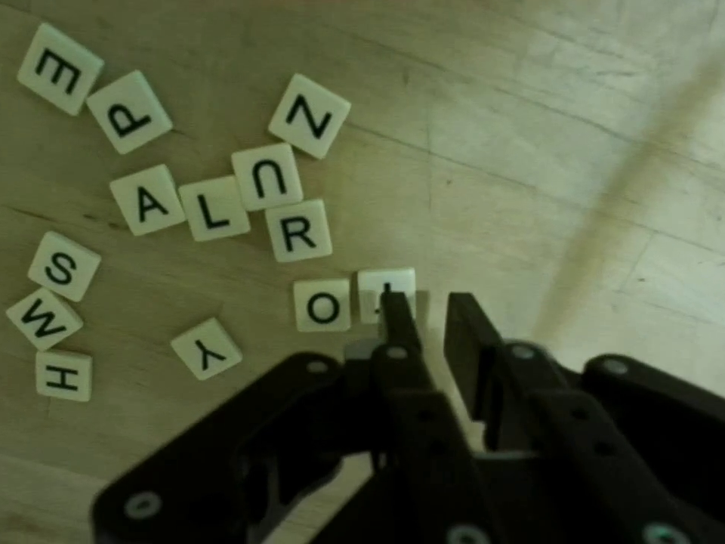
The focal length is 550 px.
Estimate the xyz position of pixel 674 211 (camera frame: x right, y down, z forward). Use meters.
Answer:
(0.098, -0.019, 0.182)

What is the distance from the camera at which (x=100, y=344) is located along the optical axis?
19.2 centimetres

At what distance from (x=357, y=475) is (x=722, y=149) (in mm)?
165

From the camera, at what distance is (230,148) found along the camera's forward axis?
0.17 metres

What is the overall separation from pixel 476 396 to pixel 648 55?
0.11 meters

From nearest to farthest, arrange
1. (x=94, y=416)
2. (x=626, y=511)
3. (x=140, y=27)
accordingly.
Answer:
(x=626, y=511) < (x=140, y=27) < (x=94, y=416)

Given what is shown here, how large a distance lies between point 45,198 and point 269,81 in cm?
8.2

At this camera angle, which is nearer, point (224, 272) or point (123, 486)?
point (123, 486)

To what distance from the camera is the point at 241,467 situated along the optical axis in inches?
3.53

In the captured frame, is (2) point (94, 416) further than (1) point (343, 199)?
Yes

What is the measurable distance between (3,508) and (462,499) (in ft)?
0.75

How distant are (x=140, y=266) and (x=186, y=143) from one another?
4.5cm

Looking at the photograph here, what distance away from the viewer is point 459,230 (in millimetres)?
181

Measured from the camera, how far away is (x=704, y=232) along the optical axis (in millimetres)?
185

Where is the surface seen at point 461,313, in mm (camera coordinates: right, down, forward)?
(27, 11, 152)

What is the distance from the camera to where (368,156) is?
0.17m

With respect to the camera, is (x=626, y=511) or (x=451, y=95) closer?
(x=626, y=511)

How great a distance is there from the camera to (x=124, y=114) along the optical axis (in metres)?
0.16

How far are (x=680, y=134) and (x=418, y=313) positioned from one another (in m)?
0.10

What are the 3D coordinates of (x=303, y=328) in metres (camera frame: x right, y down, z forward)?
(-0.021, 0.019, 0.190)

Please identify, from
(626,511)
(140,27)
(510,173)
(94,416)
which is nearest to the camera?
(626,511)

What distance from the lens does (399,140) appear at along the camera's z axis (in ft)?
0.56

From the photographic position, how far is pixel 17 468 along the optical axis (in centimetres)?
21.2
